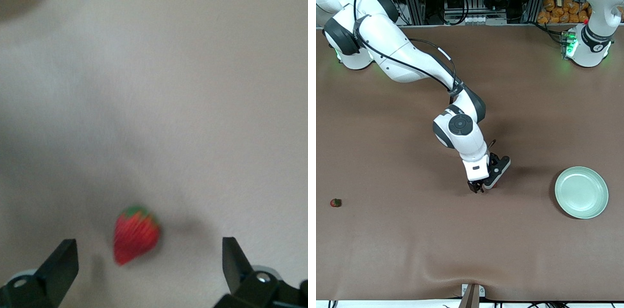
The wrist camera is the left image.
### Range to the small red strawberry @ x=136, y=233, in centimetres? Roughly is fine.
18 centimetres

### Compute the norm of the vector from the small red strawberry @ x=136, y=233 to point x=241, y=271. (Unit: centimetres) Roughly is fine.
8 centimetres

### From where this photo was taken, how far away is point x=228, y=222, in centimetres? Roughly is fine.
19 centimetres

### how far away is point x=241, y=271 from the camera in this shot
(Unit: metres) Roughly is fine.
0.11 metres

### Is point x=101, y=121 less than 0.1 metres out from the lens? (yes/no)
no

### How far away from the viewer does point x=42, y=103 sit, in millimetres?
216 millimetres

